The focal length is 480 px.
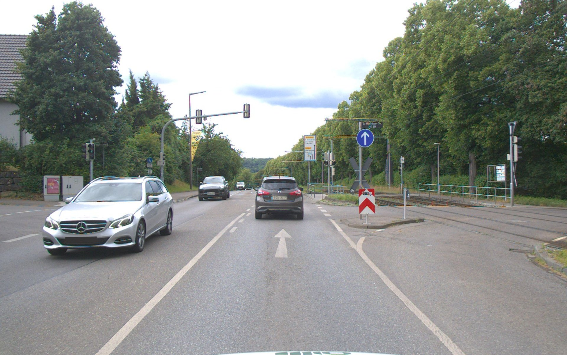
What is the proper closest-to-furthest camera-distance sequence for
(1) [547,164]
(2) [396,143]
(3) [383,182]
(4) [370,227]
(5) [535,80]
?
(4) [370,227], (5) [535,80], (1) [547,164], (2) [396,143], (3) [383,182]

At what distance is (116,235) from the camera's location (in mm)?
9612

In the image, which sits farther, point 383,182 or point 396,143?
point 383,182

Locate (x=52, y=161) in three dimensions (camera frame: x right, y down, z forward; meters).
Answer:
(-14.02, -0.72, 28.31)

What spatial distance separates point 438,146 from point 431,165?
4058 millimetres

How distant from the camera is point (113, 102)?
3217cm

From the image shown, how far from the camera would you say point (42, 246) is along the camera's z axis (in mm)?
10886

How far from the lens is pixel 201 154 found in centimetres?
7062

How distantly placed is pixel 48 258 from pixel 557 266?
9468 millimetres

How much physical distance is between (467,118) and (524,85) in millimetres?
5393

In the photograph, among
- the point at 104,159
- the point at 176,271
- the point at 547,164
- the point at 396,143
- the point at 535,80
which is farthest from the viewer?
the point at 396,143

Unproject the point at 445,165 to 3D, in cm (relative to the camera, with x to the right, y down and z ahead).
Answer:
(1322, -75, 4017)

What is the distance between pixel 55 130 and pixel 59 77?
3.60 metres

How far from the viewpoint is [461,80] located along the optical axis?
31523mm

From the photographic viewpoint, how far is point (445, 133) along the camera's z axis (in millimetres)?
41032

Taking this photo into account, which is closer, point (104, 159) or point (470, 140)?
point (104, 159)

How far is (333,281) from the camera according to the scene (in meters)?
7.11

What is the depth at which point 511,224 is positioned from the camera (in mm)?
15720

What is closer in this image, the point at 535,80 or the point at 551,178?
the point at 535,80

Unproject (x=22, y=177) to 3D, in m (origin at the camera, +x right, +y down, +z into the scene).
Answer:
(-15.51, 0.16, 27.87)

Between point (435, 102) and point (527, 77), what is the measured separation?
1190 centimetres

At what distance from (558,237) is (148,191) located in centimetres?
1068

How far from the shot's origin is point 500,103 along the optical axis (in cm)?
3124
